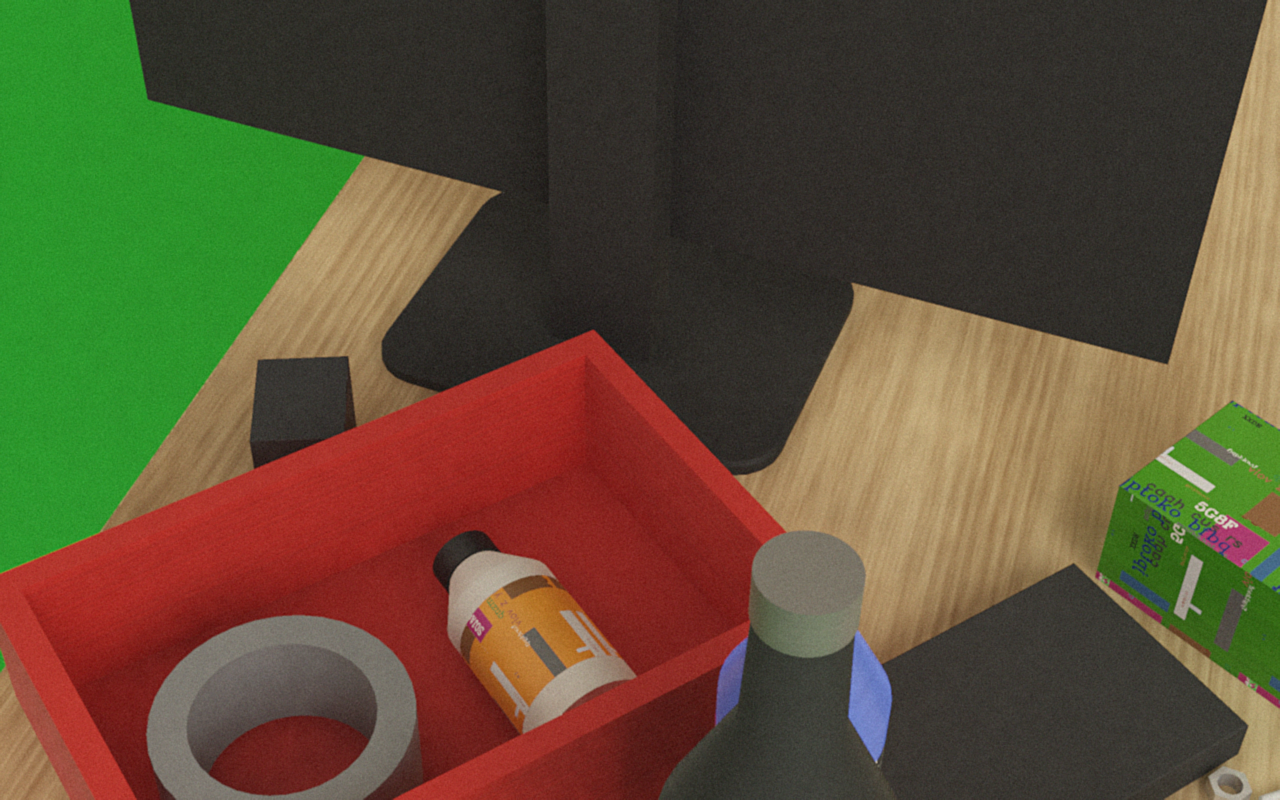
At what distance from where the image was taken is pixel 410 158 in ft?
3.324

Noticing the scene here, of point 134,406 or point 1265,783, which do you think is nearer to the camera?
point 1265,783

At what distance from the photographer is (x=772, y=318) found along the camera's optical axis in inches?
40.66

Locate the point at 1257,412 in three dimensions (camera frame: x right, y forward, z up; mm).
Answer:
(318, 1000, -6)

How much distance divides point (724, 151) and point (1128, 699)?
31.6 centimetres

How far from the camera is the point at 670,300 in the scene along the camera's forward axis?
1.042 m

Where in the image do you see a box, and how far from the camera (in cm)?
(1051, 705), 83.2 cm

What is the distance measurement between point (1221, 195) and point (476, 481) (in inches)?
19.51

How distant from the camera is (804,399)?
99.1 cm

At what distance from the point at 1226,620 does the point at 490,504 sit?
34.5cm

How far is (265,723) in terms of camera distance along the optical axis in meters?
0.841

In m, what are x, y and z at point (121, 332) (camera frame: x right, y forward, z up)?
(-0.614, 2.298, 0.080)

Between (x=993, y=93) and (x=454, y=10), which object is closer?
(x=993, y=93)

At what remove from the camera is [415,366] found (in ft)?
3.282

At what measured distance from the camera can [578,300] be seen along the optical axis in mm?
996

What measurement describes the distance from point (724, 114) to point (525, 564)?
237 mm

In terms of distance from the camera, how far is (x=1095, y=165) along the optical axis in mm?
859

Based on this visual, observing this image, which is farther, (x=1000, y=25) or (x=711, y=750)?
(x=1000, y=25)

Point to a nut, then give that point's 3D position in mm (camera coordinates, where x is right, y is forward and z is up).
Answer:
(1228, 780), at (251, 827, -162)
